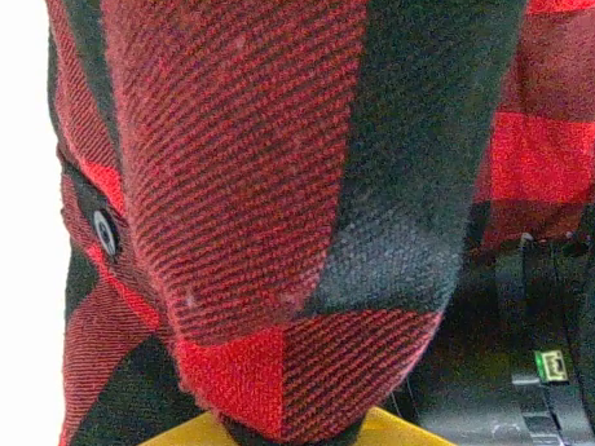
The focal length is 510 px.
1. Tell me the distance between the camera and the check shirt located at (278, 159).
Looks like 5.3 cm.
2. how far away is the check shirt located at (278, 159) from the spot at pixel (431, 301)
Around 2.6 cm, point to point.
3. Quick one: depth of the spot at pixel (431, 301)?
About 6.2 cm from the camera.
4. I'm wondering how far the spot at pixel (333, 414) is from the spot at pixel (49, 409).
Somewhere around 23.7 cm.
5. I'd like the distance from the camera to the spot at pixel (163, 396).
10.2 cm from the camera.
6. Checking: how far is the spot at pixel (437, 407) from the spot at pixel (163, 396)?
They're about 7.2 cm apart.
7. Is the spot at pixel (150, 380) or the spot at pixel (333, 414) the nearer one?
The spot at pixel (333, 414) is in front.
